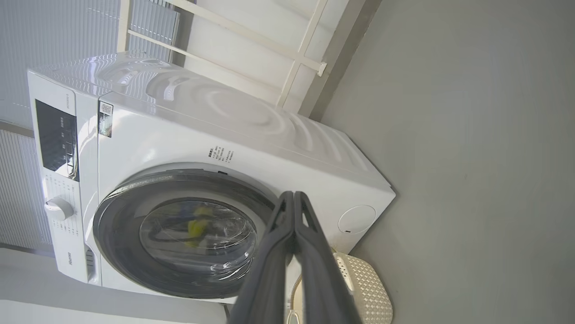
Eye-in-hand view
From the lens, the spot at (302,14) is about 1043 mm away.
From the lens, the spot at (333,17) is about 1101 mm away.
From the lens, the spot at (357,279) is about 485 mm away.
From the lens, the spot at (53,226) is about 494 mm away.
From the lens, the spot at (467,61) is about 496 mm away.
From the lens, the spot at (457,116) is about 485 mm away.
